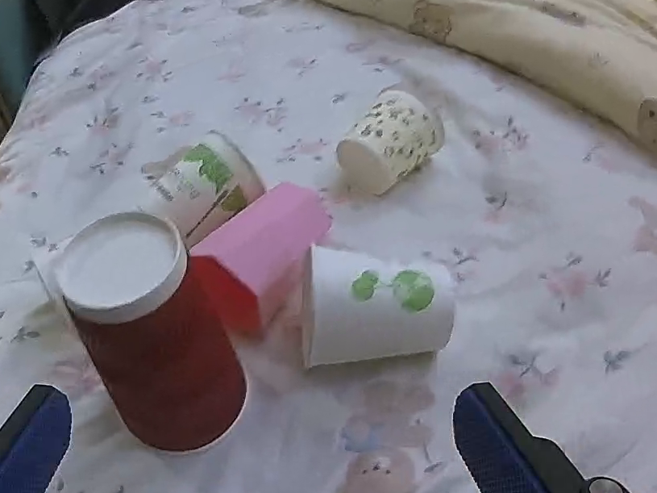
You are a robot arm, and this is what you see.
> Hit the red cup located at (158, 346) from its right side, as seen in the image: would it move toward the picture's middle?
no
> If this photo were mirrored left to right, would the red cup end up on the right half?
yes
